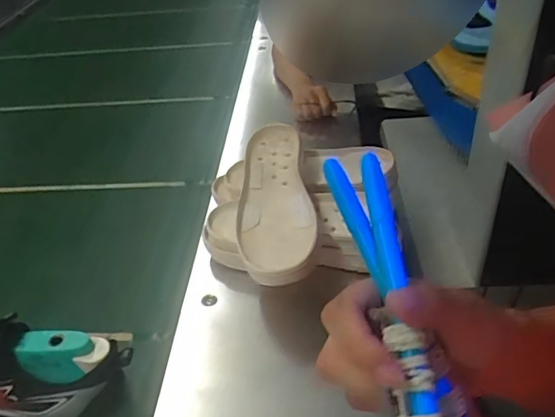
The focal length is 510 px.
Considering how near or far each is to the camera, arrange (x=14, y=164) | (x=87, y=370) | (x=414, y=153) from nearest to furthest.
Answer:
(x=87, y=370) < (x=414, y=153) < (x=14, y=164)

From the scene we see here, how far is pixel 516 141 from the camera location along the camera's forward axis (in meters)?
0.489

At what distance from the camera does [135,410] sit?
55.7 cm

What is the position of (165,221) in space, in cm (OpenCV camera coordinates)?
(-17.8, 2.0, 81.4)

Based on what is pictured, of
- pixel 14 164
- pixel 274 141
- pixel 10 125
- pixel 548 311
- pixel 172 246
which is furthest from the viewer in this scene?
pixel 14 164

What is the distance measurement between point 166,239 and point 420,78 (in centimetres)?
52.7

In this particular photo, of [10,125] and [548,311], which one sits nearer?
[548,311]

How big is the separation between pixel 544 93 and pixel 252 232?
0.331 meters

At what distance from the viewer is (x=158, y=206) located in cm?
82.1

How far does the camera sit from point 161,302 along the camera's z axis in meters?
0.764

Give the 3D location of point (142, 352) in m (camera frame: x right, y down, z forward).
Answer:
(-0.154, 0.164, 0.587)

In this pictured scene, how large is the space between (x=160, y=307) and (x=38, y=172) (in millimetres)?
973

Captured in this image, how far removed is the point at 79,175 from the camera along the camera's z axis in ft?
5.089

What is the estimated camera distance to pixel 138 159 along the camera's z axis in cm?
144.6

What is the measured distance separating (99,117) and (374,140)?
27.35 inches

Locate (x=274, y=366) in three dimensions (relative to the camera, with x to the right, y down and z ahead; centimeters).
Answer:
(-0.3, 16.7, 54.4)

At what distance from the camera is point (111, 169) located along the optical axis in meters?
1.527

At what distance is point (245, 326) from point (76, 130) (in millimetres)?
961

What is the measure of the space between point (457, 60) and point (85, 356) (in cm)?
61.2

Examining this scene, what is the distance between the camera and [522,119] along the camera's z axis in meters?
0.479

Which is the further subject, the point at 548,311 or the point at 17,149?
the point at 17,149

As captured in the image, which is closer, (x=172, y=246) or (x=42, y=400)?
(x=42, y=400)

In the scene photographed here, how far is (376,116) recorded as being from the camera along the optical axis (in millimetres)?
1077
